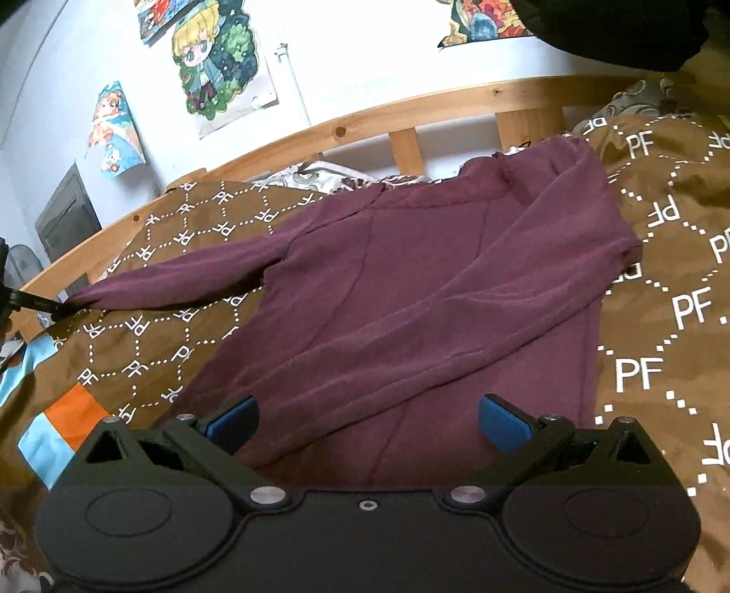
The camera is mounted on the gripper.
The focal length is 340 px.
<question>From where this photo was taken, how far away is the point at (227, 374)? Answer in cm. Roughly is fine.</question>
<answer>30</answer>
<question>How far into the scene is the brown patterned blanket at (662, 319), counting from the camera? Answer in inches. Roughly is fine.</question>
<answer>7</answer>
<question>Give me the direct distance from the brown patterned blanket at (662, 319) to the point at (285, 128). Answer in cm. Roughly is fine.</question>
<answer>74</answer>
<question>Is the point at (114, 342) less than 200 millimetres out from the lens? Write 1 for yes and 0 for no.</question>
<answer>0</answer>
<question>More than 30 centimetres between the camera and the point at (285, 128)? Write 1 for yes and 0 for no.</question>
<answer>1</answer>
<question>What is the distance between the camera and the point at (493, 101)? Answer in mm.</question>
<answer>451</answer>
